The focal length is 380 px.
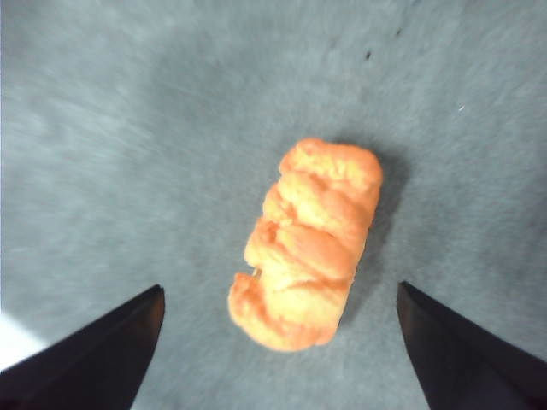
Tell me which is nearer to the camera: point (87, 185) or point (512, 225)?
point (512, 225)

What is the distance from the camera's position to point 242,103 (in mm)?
259

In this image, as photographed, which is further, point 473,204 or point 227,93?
point 227,93

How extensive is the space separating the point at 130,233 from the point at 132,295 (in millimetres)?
42

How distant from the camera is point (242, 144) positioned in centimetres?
25.3

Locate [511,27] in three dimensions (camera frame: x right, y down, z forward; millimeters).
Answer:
(129, -98, 215)

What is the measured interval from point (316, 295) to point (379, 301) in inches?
1.79

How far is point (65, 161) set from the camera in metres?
0.29

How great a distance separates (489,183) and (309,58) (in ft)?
0.43

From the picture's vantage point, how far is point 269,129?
0.816 ft

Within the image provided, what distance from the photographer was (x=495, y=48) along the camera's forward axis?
0.707 feet

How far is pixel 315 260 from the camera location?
184mm

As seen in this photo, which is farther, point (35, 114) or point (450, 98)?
point (35, 114)

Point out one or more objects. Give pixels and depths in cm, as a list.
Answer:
- bread (308,243): 18.7 cm

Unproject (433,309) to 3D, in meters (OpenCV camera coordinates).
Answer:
(0.040, 0.028, 0.101)

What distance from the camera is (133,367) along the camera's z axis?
10.2 centimetres

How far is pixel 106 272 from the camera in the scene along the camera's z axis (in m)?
0.26

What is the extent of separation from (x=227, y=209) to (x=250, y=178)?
2.5 centimetres
